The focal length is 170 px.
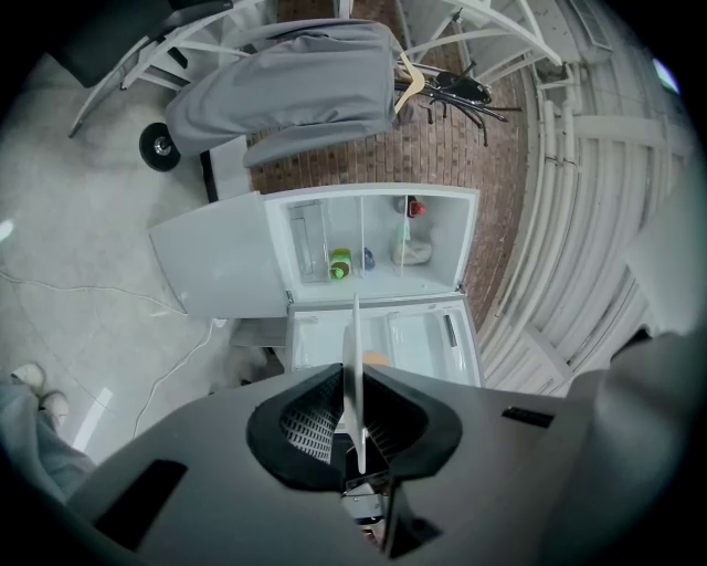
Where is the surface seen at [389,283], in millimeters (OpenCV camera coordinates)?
(194, -3, 813)

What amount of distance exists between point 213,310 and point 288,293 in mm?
394

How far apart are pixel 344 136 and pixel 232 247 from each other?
582mm

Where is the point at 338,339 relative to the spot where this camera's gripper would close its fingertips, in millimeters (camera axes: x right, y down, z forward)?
(-52, 160, 508)

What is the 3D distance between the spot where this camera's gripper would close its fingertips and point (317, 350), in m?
0.54

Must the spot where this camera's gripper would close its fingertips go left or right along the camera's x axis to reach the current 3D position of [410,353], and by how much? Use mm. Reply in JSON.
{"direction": "right", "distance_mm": 215}

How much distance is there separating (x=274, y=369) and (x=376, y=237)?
1.56 m

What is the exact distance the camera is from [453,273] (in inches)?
28.11

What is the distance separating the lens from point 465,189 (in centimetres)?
51.4

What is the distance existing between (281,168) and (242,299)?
2.727ft

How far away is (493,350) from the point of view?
1530 mm

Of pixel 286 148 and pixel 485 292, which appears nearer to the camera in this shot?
pixel 286 148

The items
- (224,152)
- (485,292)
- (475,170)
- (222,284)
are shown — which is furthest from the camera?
(485,292)

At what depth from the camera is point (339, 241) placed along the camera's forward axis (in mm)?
1040

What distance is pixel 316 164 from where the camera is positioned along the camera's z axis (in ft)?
2.93

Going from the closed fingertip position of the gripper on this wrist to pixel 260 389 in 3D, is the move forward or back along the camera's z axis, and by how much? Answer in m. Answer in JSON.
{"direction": "back", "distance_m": 0.046}

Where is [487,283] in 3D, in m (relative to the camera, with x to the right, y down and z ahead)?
(1.356, -0.005, 1.377)

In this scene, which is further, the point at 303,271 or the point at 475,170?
the point at 475,170

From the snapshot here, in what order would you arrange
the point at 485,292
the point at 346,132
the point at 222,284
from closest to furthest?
the point at 346,132, the point at 222,284, the point at 485,292

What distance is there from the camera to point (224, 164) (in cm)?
79.3

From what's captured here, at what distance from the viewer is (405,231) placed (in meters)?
0.74

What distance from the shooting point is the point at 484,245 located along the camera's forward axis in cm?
118.6

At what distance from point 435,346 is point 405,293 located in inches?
10.31

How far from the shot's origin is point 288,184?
946 millimetres

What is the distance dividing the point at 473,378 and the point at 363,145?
4.297 ft

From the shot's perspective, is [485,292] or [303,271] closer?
[303,271]

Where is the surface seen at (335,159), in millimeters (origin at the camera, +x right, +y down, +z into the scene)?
(-91, -766, 888)
